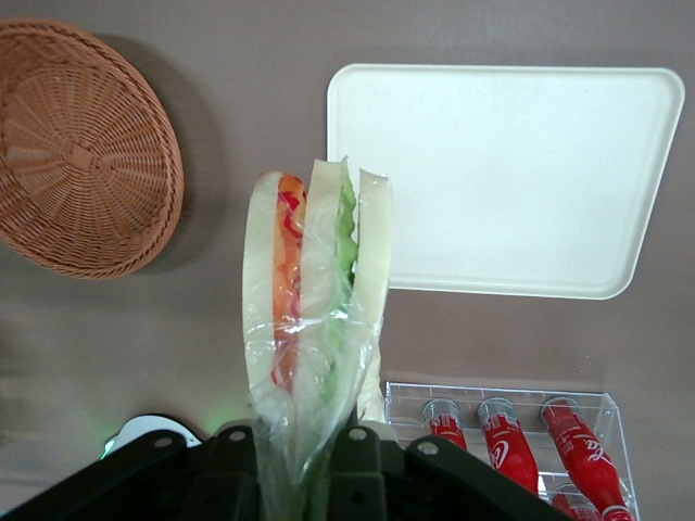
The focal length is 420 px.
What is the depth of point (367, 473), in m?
0.095
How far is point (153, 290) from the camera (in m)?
0.599
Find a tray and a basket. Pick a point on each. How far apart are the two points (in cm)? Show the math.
Tray: pixel (525, 170), depth ≈ 49.0 cm
Basket: pixel (92, 170), depth ≈ 52.5 cm
Offset across the image ≈ 52.7 cm
Depth offset = 52.5 − 49.0 = 3.5 cm
Straight-line distance = √(offset across the image² + depth offset²) = √(52.7² + 3.5²) = 52.8 cm
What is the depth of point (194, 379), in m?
0.651
